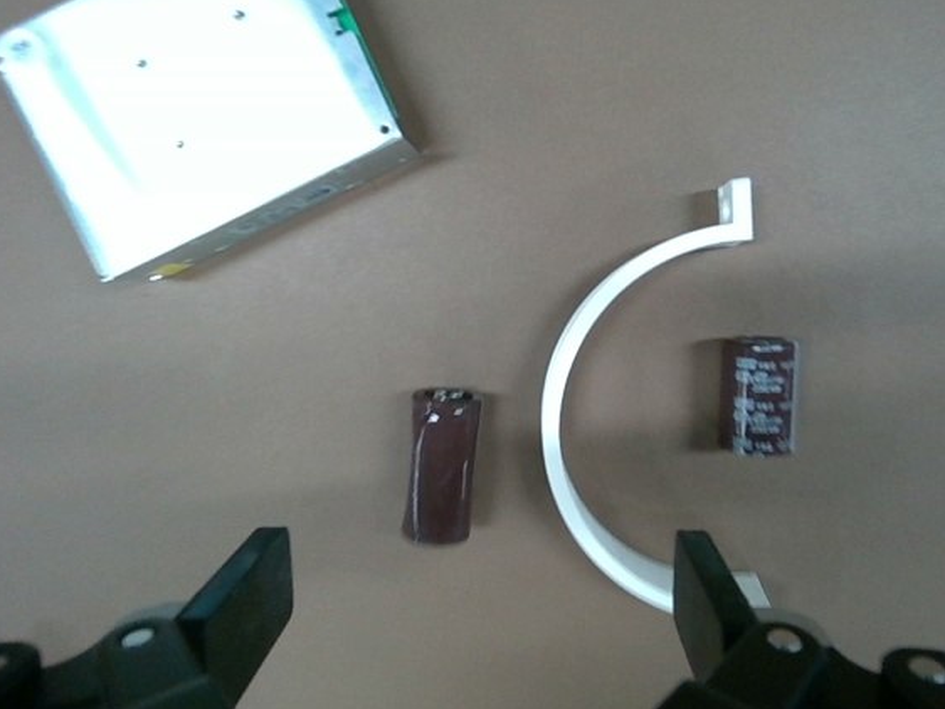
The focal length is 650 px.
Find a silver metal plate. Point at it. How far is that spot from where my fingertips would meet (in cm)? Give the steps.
Where the fingertips would meet: at (482, 565), depth ≈ 16.4 cm
Silver metal plate: at (197, 93), depth ≈ 24.5 cm
Forward = object depth − fingertip depth = 24.5 − 16.4 = 8.1 cm
Right of the fingertips ≈ -11.3 cm
Down from the fingertips ≈ -14.8 cm
Straight-line distance = √(forward² + right² + down²) = √(8.1² + (-11.3)² + (-14.8)²) = 20.3 cm
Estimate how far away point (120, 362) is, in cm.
29.2
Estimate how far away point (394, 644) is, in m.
0.300
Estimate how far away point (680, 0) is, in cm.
27.5
